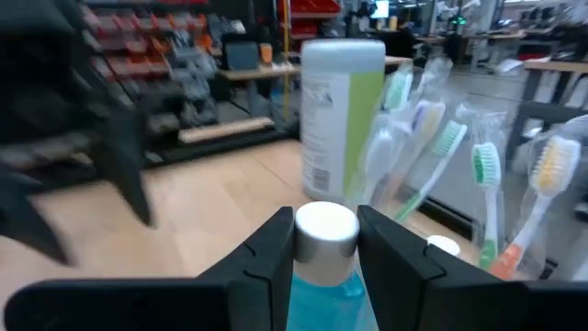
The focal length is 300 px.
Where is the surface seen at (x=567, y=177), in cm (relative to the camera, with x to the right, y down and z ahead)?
(13.9, 0.5, 15.0)

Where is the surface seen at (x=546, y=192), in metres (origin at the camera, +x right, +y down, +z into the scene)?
(0.134, 0.013, 0.157)

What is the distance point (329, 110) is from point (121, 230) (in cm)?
30.7

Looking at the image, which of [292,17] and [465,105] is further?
[292,17]

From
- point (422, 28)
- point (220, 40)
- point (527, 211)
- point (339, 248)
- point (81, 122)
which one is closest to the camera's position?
point (339, 248)

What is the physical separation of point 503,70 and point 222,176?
19.720 feet

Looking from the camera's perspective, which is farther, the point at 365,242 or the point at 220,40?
the point at 220,40

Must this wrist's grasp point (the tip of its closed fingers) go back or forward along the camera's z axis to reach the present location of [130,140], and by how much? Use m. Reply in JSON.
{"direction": "forward", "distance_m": 0.081}

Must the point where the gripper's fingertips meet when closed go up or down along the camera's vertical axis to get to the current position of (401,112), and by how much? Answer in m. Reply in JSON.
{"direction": "up", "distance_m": 0.063}

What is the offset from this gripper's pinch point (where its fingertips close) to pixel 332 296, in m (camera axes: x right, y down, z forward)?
(0.003, 0.029, 0.000)

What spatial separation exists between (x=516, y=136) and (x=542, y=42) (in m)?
3.57

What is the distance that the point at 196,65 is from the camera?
199.8 cm

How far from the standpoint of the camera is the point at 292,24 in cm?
378.5

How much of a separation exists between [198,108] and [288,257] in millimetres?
2174

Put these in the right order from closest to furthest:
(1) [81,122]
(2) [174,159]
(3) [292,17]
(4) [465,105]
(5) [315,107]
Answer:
(1) [81,122]
(4) [465,105]
(5) [315,107]
(2) [174,159]
(3) [292,17]

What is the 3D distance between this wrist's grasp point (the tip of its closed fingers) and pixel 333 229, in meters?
0.02

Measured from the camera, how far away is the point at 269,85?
3236 mm

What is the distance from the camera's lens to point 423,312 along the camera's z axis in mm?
59

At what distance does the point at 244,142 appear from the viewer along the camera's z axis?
0.61 m

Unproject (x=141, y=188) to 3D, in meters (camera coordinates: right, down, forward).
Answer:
(-0.093, 0.012, 0.178)

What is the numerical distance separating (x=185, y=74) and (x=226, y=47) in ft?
1.12

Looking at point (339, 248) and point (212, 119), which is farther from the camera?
point (212, 119)

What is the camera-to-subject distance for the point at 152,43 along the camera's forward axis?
1846 mm

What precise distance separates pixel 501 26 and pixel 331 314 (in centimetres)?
644.3

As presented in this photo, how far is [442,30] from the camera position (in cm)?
521.1

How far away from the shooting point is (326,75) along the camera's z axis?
1.151ft

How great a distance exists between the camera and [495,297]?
0.133ft
